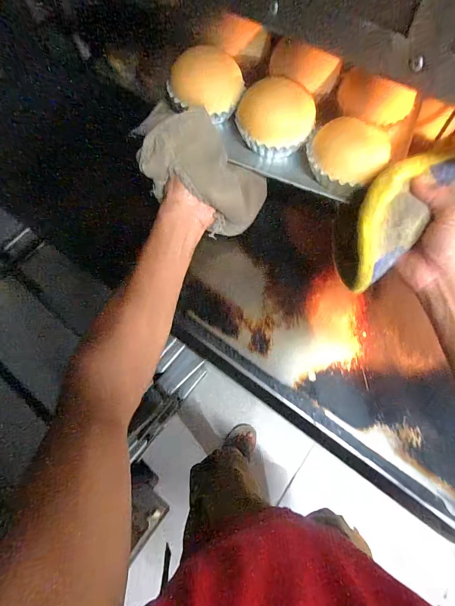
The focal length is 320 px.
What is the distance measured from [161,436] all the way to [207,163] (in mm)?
1120

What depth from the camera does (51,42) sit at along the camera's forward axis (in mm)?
668

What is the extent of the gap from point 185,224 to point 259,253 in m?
0.136

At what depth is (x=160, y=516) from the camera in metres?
1.037

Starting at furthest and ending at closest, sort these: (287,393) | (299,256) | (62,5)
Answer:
(62,5) > (299,256) > (287,393)

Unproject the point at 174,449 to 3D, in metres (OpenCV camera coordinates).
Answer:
(-0.206, 0.565, 1.238)

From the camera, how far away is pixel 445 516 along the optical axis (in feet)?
1.183

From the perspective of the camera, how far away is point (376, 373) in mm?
418

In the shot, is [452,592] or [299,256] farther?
[452,592]

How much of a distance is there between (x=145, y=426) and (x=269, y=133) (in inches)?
32.86

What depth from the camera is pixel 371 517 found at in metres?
1.152

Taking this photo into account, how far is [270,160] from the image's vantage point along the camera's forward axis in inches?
16.33

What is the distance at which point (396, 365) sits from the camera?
423 mm

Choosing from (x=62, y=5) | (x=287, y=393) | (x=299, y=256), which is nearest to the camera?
(x=287, y=393)

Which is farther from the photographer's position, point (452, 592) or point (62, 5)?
point (452, 592)

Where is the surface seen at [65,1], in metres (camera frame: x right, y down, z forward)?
(-0.320, -0.595, 0.635)

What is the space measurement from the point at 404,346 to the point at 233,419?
943 millimetres

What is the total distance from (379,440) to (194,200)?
1.204ft

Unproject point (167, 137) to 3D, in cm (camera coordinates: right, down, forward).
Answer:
(-6.7, -18.4, 35.7)

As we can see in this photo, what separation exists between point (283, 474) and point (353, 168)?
1.164m

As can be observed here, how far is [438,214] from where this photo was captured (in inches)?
13.10

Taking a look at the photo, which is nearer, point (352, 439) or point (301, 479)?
point (352, 439)

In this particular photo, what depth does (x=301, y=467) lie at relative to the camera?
1.201m
